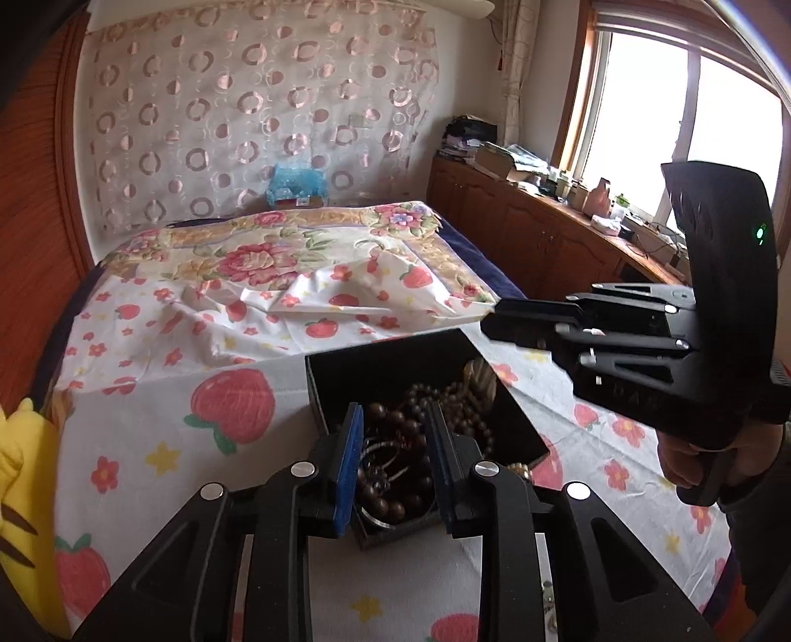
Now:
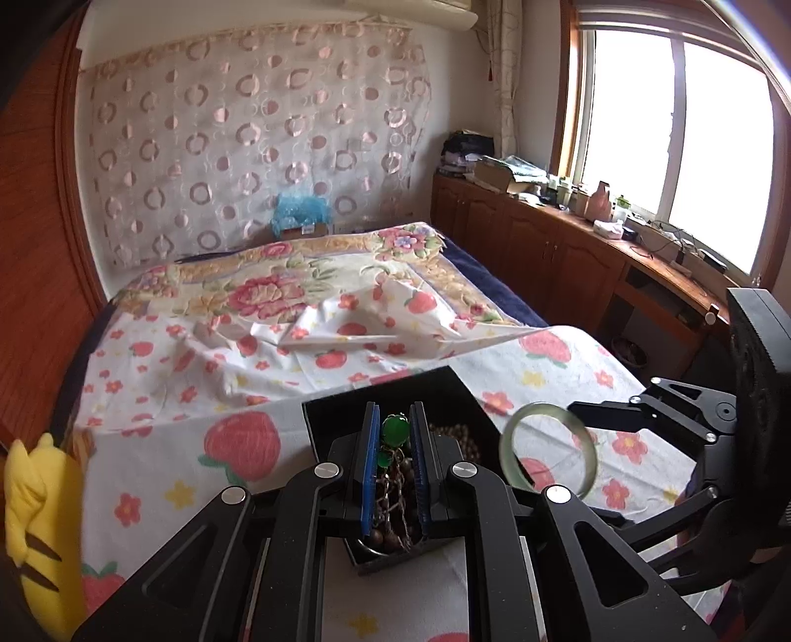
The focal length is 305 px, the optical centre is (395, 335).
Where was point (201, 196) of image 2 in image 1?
[197, 162]
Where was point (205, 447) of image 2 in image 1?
[192, 407]
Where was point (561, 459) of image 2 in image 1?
[564, 435]
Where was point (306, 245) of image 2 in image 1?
[301, 216]
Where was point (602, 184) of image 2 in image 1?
[603, 181]
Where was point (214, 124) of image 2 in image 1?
[216, 91]
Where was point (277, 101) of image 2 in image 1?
[282, 72]
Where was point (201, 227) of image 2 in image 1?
[195, 194]
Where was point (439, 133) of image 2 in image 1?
[442, 116]
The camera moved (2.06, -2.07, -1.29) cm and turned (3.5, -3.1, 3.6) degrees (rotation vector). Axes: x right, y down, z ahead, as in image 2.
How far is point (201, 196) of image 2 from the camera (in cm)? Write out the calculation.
Match in image 1: (197, 162)
Lens distortion: too large to triangulate
Estimated depth ≈ 143.6 cm
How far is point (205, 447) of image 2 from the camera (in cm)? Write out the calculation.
Match in image 1: (192, 407)
Lens distortion: too large to triangulate
Estimated depth ≈ 22.9 cm
